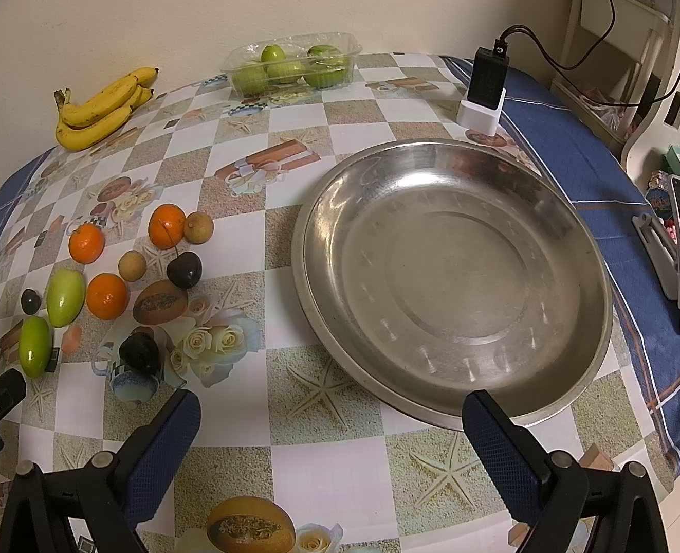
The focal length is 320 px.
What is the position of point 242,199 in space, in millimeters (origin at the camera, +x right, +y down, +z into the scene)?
(-86, -70, 269)

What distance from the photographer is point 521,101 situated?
0.379 meters

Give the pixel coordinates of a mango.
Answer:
[34, 345]

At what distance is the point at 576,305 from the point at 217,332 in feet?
0.870

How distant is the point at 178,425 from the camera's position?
3.18 inches

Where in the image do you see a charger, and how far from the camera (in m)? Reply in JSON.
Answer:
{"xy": [484, 87], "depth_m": 0.281}

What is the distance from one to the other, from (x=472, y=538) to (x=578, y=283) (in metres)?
0.196

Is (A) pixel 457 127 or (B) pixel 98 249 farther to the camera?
(A) pixel 457 127

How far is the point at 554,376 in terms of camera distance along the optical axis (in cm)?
16.3

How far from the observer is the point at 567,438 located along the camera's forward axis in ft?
0.483

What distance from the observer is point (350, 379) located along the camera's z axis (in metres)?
0.183

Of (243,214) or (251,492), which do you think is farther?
(243,214)

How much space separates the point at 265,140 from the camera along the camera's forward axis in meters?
0.315

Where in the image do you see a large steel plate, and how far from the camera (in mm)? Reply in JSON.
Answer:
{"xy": [453, 277], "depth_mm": 218}

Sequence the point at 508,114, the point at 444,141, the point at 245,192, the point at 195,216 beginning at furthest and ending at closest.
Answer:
1. the point at 508,114
2. the point at 245,192
3. the point at 444,141
4. the point at 195,216

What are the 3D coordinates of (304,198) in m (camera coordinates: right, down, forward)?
(-0.030, -0.067, 0.265)

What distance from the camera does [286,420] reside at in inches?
6.68

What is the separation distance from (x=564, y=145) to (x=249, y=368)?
449 millimetres

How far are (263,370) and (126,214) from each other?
236 millimetres

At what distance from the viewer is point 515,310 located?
202mm
